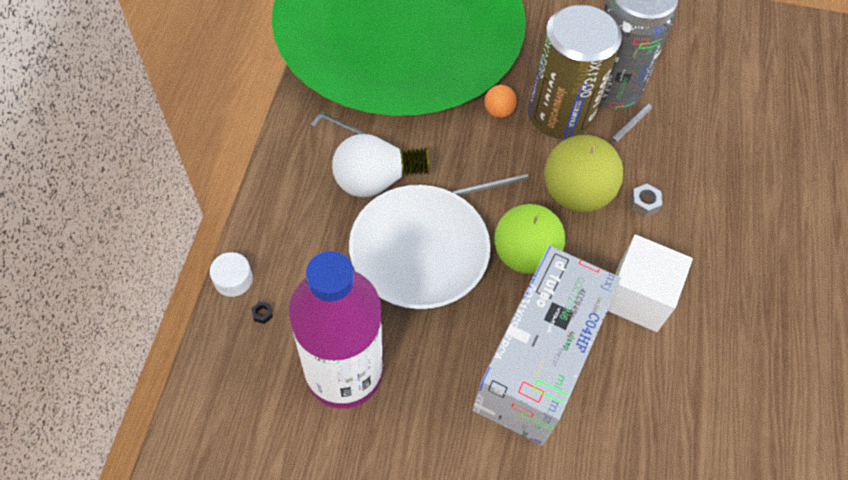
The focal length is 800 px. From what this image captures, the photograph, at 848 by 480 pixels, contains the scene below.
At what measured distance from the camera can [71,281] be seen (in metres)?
1.166

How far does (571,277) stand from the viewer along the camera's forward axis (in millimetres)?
641

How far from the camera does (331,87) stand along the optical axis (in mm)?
798

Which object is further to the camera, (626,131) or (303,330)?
(626,131)

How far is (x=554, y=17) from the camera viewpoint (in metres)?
0.712

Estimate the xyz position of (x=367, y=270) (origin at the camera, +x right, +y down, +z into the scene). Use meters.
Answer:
(-0.049, 0.027, 0.700)

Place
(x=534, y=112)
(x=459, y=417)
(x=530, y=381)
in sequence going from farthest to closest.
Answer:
(x=534, y=112), (x=459, y=417), (x=530, y=381)

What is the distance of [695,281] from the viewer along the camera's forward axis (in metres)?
0.726

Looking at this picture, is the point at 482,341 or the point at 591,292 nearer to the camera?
the point at 591,292

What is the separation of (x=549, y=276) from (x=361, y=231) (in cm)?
17.4

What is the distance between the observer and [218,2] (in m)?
1.953

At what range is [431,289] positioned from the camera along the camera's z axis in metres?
0.708

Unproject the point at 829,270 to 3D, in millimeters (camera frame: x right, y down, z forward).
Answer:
(371, 28, 737)

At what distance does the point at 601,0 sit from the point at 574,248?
320 millimetres

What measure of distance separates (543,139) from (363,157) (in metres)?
0.194

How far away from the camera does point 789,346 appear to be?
698 mm

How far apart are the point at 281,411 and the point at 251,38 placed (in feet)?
4.660

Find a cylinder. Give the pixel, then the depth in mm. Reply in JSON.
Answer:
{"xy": [231, 274], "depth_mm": 690}
